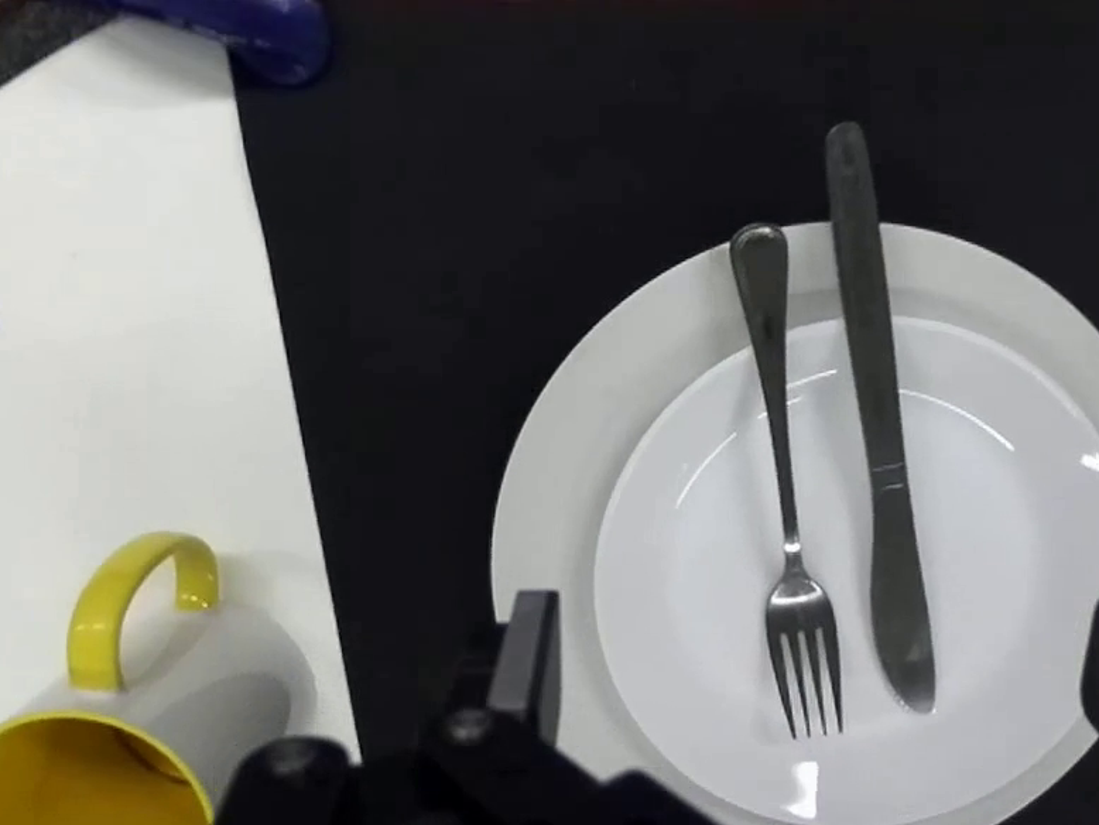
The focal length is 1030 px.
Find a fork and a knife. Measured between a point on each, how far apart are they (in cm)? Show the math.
Fork: pixel (797, 616), depth ~ 37.6 cm
Knife: pixel (899, 595), depth ~ 36.6 cm
Offset across the image ~ 3.5 cm
Depth offset = 37.6 - 36.6 = 1.0 cm
Distance = sqrt(offset across the image**2 + depth offset**2) = sqrt(3.5**2 + 1.0**2) = 3.6 cm
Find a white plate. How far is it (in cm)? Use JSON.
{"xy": [673, 329], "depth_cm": 34.5}
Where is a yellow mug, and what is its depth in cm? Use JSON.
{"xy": [95, 779], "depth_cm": 37.4}
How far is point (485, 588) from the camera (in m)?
0.39
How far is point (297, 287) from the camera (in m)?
0.36
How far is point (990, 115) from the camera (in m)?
0.34
